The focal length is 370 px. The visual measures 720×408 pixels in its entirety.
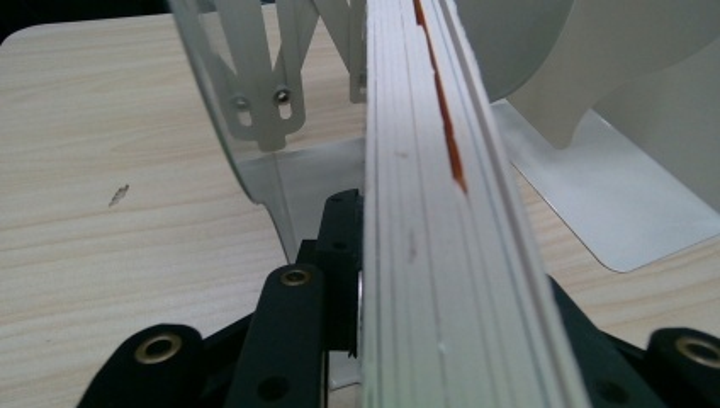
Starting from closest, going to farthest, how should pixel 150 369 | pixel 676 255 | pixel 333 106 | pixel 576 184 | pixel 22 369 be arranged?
pixel 150 369 → pixel 22 369 → pixel 676 255 → pixel 576 184 → pixel 333 106

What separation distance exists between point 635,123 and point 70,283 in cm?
32.5

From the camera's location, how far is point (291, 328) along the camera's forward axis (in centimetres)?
6.7

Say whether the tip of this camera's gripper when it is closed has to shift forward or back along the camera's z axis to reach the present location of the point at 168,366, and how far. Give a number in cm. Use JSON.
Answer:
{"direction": "back", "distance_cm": 5.1}

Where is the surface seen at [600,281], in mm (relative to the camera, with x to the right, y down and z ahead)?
(115, 37, 176)

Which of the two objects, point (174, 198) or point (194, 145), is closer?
point (174, 198)

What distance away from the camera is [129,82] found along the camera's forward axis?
0.868 ft

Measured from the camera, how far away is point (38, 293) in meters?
0.16

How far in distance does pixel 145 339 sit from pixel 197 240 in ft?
0.40

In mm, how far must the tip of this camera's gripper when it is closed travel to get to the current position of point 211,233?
111

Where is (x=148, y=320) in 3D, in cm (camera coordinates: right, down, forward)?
(-9.1, 5.0, 15.7)

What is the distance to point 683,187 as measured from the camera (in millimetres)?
214

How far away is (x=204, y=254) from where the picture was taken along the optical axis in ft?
0.58

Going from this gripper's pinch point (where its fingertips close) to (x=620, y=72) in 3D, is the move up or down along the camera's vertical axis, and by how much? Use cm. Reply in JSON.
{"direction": "up", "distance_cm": 6.6}

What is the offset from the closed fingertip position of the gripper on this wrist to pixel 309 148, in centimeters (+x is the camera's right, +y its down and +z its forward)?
(-4.0, -4.2, 11.3)

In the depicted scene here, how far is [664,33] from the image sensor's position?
0.14m

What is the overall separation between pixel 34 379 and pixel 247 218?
10.3cm

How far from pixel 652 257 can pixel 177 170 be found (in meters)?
0.26

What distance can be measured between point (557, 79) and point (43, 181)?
0.938ft

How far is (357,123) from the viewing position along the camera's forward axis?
0.24 meters

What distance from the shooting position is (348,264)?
3.60 inches

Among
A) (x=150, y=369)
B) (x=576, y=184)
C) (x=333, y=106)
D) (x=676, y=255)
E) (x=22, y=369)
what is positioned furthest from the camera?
(x=333, y=106)

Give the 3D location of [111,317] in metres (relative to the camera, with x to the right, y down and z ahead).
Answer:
(-0.107, 0.049, 0.158)

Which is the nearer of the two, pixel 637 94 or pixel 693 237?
pixel 693 237

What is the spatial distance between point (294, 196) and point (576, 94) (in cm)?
15.5

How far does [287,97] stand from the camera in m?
0.21

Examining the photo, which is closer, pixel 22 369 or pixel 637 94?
pixel 22 369
